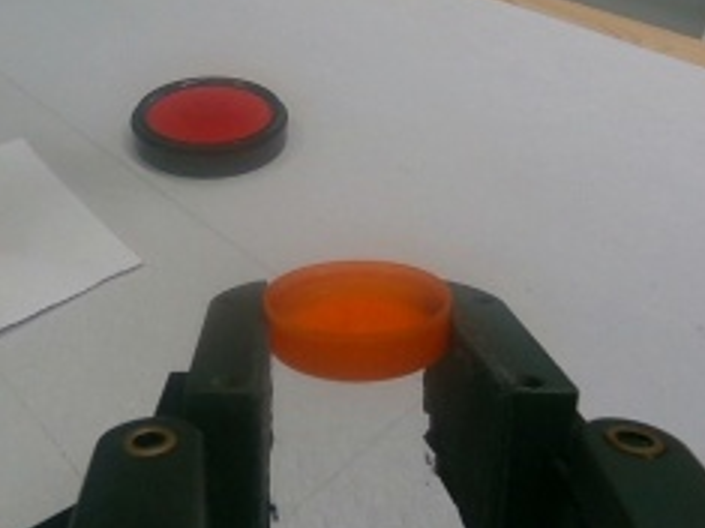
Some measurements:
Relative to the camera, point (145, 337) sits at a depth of 201 mm.
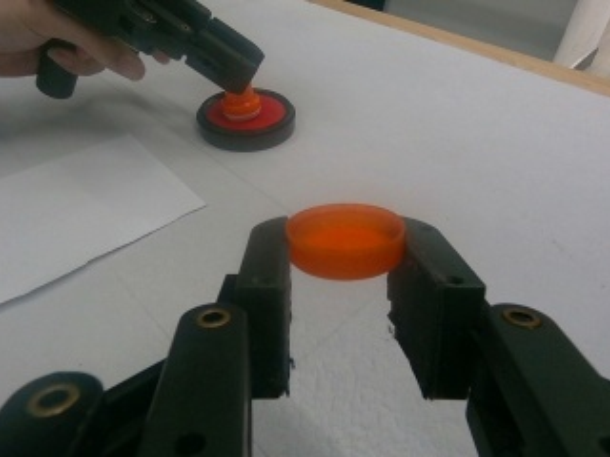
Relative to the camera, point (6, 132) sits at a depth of 287 mm.
